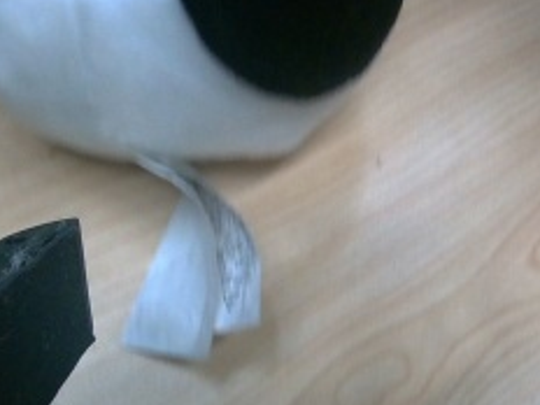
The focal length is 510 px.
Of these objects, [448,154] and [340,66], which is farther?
[448,154]

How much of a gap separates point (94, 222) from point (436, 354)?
0.12 meters

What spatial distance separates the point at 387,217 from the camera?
0.17m

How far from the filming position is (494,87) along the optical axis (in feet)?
0.67

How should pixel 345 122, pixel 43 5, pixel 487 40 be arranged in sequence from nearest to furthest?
pixel 43 5 → pixel 345 122 → pixel 487 40

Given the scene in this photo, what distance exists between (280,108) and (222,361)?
3.02 inches

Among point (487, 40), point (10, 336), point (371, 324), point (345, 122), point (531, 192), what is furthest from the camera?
point (487, 40)

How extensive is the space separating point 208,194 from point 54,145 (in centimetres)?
8.2

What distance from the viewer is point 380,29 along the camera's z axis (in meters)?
0.14

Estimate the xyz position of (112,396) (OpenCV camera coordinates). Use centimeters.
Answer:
(-4.5, 5.6, 14.4)

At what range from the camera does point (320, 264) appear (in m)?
0.16

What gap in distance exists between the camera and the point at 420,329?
14.9cm

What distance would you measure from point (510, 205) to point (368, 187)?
0.161ft

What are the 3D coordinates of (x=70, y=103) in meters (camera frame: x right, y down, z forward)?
(-0.056, -0.028, 0.146)

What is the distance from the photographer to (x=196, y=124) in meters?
0.15

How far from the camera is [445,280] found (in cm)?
15.7

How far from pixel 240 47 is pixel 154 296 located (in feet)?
0.26

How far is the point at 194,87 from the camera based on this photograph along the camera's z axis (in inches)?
5.44

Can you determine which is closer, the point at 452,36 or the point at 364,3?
the point at 364,3

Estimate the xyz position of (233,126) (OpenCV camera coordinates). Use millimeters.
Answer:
(-11, -23, 155)

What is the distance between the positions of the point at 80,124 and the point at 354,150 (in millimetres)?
95

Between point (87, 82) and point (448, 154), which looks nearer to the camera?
point (87, 82)

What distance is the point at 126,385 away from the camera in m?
0.14
